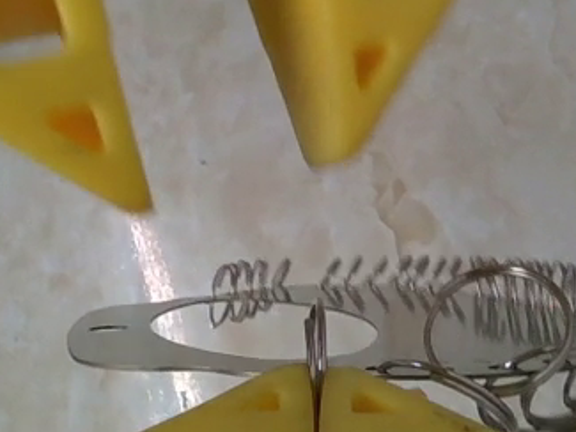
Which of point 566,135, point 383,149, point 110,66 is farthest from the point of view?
point 383,149

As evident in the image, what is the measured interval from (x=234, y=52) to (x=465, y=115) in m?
0.149

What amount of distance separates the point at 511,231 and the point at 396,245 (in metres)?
0.061

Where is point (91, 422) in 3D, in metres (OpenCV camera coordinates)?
(-0.111, 0.116, 0.414)

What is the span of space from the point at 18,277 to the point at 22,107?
0.399m

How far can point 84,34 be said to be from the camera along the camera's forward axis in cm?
7.4

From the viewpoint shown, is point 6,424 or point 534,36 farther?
point 6,424

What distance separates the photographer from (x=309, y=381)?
0.088 m

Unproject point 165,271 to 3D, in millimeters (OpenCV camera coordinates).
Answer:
(-71, 32, 418)

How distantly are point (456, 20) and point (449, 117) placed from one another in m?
0.060

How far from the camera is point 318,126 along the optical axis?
93mm

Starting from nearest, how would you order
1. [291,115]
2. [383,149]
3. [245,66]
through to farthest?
[291,115], [383,149], [245,66]

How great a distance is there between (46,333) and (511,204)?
281 mm

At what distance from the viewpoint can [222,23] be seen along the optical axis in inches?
17.26

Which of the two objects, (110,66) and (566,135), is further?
(566,135)

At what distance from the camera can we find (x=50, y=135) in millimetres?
77

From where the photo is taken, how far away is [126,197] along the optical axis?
0.083m

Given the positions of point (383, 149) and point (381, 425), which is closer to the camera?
point (381, 425)

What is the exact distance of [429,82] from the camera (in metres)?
0.392

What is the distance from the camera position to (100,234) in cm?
43.5

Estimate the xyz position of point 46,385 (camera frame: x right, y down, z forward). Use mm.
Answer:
(-141, 98, 426)

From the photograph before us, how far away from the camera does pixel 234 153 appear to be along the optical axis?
1.375ft

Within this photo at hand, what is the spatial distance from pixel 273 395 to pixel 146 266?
34.7cm
